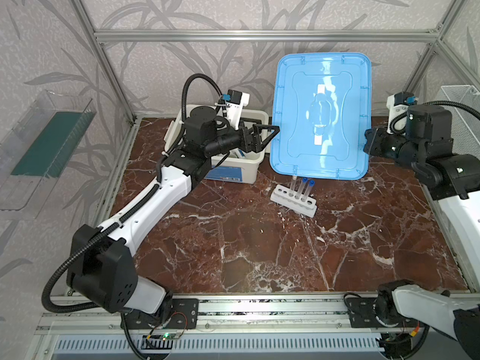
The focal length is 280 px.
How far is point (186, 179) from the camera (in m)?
0.555
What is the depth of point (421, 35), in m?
0.972
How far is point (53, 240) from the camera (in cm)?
80.3
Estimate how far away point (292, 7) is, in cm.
92.4
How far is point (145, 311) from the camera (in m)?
0.613
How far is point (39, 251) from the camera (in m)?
0.754
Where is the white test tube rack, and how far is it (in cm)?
(306, 205), 92.4 cm
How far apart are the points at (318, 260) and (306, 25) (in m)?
0.782
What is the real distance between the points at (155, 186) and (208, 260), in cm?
43.7
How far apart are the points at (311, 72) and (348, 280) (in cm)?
61.8
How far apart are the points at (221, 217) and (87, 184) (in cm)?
48.6
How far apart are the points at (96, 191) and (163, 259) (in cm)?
39.3
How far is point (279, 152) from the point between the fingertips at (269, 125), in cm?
7.9
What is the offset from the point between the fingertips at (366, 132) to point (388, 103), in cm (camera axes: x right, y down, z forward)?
1.4, -6.3, -8.5
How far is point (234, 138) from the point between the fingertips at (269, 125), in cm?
11.4
